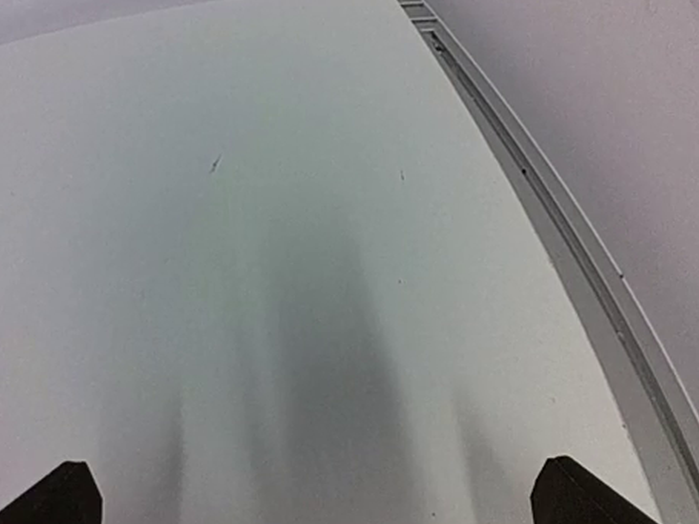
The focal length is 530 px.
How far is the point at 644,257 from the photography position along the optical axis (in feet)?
0.676

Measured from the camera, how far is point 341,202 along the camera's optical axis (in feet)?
0.768

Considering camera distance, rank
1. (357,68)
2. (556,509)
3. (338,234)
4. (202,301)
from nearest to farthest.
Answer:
(556,509), (202,301), (338,234), (357,68)

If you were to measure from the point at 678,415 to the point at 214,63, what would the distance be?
30.8 cm

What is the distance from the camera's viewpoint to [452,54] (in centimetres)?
33.2

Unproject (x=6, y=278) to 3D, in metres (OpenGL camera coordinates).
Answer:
(-0.152, -0.010, -0.202)

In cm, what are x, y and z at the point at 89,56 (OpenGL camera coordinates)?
(-18.0, 14.2, -31.7)

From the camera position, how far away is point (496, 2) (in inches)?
11.28

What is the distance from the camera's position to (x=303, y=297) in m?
0.203

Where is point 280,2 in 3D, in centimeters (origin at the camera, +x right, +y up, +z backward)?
(-5.0, 19.4, -36.0)

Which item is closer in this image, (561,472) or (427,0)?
(561,472)

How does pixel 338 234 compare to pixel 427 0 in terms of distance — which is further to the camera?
pixel 427 0

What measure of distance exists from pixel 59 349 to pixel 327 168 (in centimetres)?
14.5

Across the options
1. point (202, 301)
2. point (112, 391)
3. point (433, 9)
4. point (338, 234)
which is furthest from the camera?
point (433, 9)

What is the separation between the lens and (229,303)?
0.200 m

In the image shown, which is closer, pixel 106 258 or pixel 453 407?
pixel 453 407

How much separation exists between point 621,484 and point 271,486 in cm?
11.9

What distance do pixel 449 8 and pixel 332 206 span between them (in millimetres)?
215

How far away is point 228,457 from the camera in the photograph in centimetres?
16.3

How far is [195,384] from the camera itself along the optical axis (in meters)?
0.179

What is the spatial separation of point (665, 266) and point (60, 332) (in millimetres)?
247

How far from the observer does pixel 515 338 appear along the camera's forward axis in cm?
19.3

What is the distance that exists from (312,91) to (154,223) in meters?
0.121
